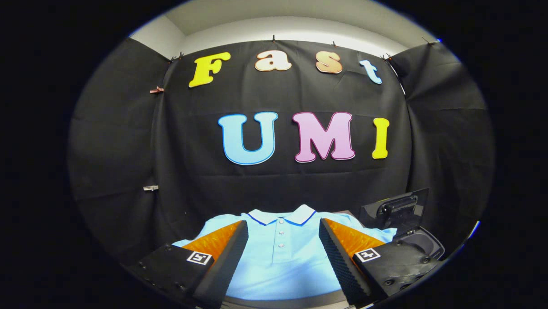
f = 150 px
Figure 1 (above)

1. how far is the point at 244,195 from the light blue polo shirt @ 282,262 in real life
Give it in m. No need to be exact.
0.67m.
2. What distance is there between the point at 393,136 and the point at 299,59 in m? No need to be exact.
0.90m.
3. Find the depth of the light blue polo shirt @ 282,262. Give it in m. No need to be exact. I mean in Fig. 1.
0.16m.
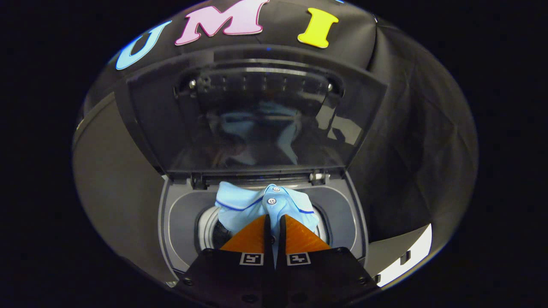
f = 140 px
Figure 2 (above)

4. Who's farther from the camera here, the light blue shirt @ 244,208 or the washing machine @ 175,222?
The washing machine.
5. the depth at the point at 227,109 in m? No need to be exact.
0.16m.
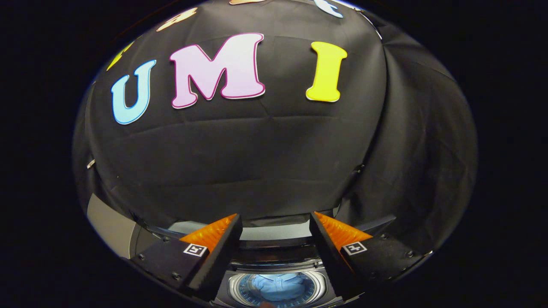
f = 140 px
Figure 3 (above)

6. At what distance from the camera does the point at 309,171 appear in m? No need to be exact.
0.68m.
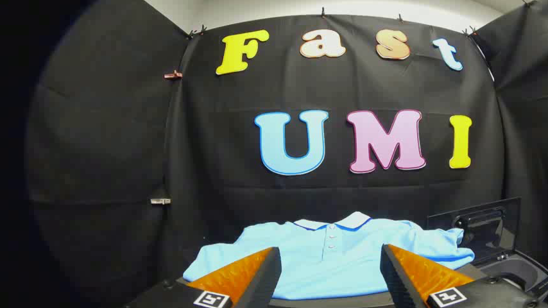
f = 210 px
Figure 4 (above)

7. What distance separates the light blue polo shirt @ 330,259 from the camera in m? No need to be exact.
0.25m.
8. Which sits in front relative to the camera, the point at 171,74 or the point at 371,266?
The point at 371,266.
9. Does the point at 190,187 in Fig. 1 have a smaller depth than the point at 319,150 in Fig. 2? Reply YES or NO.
NO.
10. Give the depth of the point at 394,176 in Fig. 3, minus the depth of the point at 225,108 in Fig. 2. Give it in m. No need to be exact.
0.34m.
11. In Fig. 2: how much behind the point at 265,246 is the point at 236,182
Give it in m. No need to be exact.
0.18m.
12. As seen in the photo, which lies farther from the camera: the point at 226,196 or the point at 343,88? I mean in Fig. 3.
The point at 226,196.
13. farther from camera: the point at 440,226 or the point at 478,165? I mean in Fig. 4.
The point at 478,165.
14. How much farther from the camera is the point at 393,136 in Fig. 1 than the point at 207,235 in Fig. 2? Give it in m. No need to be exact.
0.55m.
